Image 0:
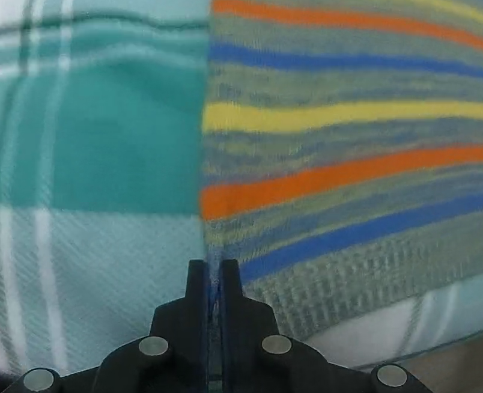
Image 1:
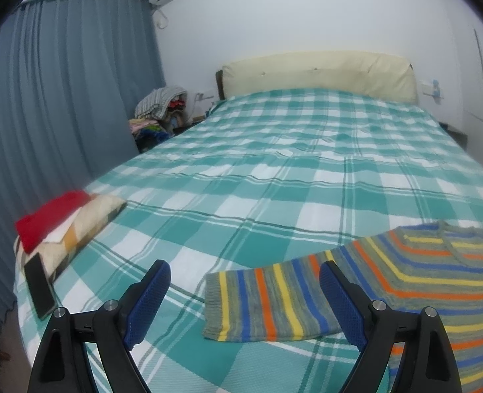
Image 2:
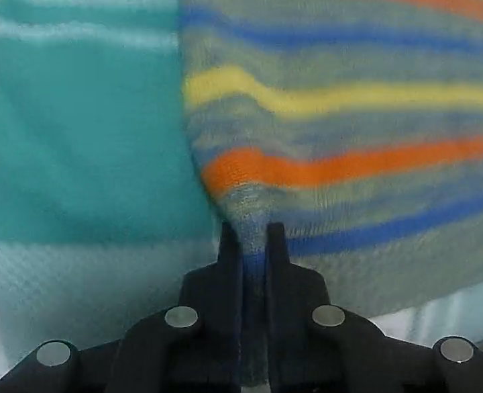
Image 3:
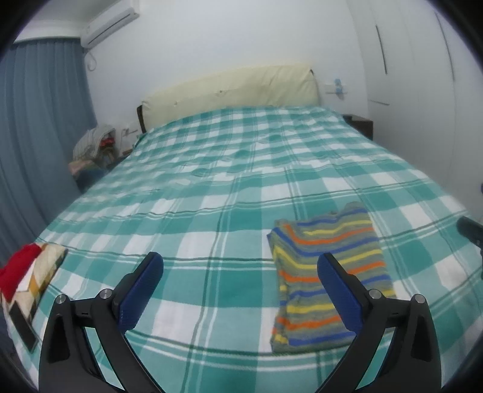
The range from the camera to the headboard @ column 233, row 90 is 133.7 cm.
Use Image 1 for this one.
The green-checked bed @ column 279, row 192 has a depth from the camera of 43.7 cm.
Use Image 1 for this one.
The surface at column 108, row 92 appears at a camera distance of 134.2 cm.
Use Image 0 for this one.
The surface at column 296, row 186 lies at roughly 13.2 cm from the camera.
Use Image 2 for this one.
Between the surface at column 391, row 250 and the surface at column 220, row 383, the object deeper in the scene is the surface at column 391, row 250.
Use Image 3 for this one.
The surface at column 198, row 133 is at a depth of 128.0 cm.
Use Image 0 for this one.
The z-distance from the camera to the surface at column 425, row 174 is 14.4 cm.
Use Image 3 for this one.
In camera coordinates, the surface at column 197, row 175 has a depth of 72.9 cm.
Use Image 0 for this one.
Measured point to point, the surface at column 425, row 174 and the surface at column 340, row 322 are 7.2 cm apart.
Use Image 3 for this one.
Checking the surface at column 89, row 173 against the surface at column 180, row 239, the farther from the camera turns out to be the surface at column 89, row 173.
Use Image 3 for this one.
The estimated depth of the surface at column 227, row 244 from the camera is 36.5 cm.
